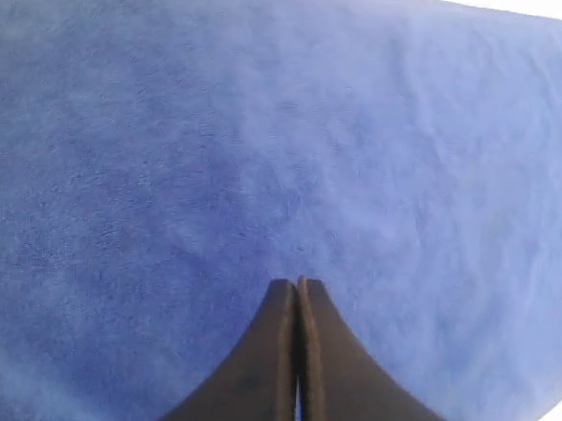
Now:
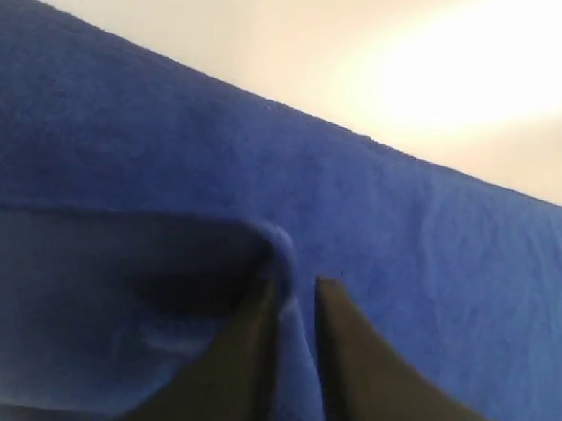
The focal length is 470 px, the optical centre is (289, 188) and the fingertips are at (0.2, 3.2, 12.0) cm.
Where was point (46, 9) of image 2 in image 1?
out of view
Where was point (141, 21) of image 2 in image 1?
out of view
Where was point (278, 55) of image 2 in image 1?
out of view
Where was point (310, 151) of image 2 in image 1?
[257, 1]
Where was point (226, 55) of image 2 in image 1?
out of view
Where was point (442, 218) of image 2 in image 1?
[428, 51]
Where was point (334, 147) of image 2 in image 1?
out of view
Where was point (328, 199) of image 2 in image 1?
[292, 50]
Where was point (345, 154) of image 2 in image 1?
out of view
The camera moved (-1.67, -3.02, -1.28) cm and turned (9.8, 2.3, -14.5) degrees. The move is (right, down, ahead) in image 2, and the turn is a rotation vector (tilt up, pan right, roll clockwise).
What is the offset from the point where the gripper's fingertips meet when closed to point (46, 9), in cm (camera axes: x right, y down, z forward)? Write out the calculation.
Same point in image 1: out of view, so can't triangulate
Estimated depth ≈ 16.2 cm
Right of the camera = (x - centre x) * depth / focal length = (46 - 289) * 16.2 / 470 = -8.4 cm
Down from the camera = (y - centre y) * depth / focal length = (9 - 188) * 16.2 / 470 = -6.2 cm
From the fingertips = (right, down, depth) - fingertips = (-8.4, -6.2, 16.2) - (0.2, 3.2, 12.0) = (-8.6, -9.4, 4.2) cm
Would closing now pinch that exact spot? no
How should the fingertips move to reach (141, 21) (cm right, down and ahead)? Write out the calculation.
Same point in image 1: out of view, so can't triangulate
Estimated depth ≈ 18.4 cm
Right of the camera = (x - centre x) * depth / focal length = (141 - 289) * 18.4 / 470 = -5.8 cm
Down from the camera = (y - centre y) * depth / focal length = (21 - 188) * 18.4 / 470 = -6.5 cm
From the fingertips = (right, down, depth) - fingertips = (-5.8, -6.5, 18.4) - (0.2, 3.2, 12.0) = (-6.0, -9.7, 6.4) cm
Would closing now pinch that exact spot? no
